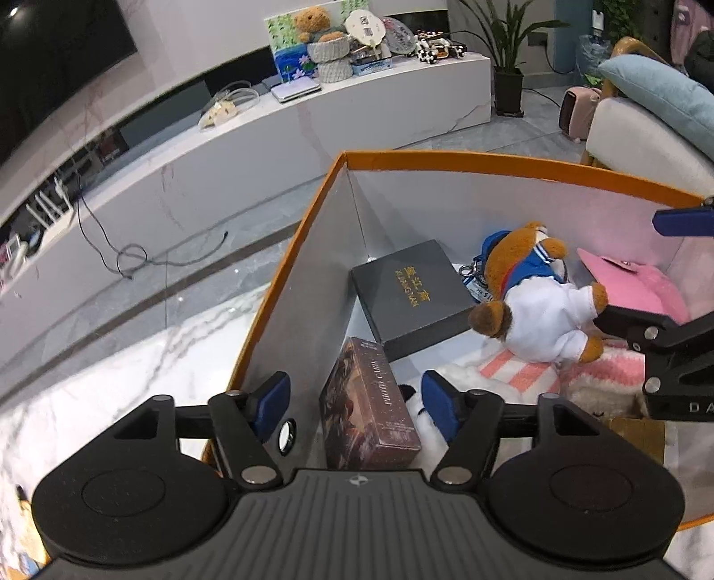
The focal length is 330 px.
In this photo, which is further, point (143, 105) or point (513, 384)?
point (143, 105)

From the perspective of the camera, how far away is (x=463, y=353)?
9.12 inches

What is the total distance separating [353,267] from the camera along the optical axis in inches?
10.22

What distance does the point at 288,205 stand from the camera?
3.552ft

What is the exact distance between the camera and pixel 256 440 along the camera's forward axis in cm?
7.5

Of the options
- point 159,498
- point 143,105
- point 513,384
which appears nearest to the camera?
point 159,498

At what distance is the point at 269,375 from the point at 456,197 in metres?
0.173

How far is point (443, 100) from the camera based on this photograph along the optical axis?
42.50 inches

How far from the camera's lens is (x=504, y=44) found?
999mm

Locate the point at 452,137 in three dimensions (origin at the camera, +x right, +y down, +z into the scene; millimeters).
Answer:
(375, -644, 1180)

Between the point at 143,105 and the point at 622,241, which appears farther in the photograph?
the point at 143,105

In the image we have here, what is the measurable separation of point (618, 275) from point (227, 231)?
1112mm

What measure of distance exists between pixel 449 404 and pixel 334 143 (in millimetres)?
1128

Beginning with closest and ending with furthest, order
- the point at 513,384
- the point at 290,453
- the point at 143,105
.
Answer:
the point at 513,384 → the point at 290,453 → the point at 143,105

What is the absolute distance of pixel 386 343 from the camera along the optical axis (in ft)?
0.720

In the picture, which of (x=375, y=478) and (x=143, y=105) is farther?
(x=143, y=105)

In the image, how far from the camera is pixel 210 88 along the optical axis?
0.996 metres

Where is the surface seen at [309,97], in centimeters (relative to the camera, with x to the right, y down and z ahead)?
(-15.6, -64.9, 92.3)

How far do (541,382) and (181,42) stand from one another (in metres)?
1.319

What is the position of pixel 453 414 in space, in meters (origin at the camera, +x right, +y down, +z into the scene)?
(0.030, 0.036, 0.098)

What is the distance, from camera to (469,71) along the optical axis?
39.84 inches

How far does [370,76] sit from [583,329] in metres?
1.138

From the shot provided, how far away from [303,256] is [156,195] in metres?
1.029
